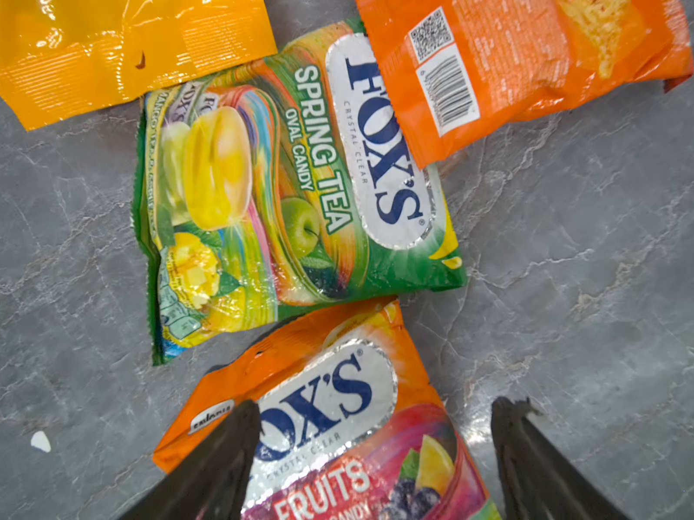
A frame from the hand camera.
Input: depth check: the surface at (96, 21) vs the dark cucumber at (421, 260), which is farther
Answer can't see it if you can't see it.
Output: can't see it
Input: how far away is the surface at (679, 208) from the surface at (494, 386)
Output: 120 mm
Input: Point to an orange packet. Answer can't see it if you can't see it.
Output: (531, 59)
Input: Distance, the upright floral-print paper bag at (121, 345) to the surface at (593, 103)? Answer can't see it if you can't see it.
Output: can't see it
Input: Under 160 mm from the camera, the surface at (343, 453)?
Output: yes
